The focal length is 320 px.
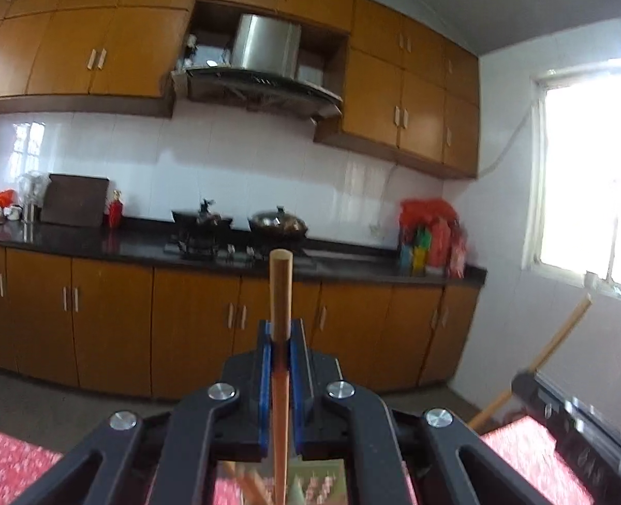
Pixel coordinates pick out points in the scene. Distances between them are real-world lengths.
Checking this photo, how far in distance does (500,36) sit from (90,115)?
2811mm

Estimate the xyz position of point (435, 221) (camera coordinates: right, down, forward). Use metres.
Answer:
(0.824, -0.201, 1.969)

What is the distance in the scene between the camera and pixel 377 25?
155.1cm

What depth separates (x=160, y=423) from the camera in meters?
0.07

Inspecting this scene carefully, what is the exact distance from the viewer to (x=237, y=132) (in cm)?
174.3

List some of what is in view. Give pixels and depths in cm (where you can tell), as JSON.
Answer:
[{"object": "wooden chopstick", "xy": [281, 292], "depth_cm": 9.7}, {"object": "dark countertop", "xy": [85, 243], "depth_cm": 116.8}, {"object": "bright window", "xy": [618, 173]}]

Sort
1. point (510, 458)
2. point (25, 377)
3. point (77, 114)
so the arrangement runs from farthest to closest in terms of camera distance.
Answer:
point (77, 114)
point (25, 377)
point (510, 458)

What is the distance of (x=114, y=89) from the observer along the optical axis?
3.760 ft

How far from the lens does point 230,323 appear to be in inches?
52.71

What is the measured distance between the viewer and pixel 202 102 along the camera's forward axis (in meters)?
1.64

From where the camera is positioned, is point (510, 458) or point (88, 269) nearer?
point (510, 458)

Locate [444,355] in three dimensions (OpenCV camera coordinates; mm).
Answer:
(875, 657, 1856)

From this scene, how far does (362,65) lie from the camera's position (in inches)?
61.48

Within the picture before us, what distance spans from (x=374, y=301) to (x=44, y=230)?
1.76 meters

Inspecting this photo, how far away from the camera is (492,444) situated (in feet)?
1.75

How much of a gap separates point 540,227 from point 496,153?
0.59 m

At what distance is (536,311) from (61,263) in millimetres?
2396

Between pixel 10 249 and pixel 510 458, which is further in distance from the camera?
pixel 10 249
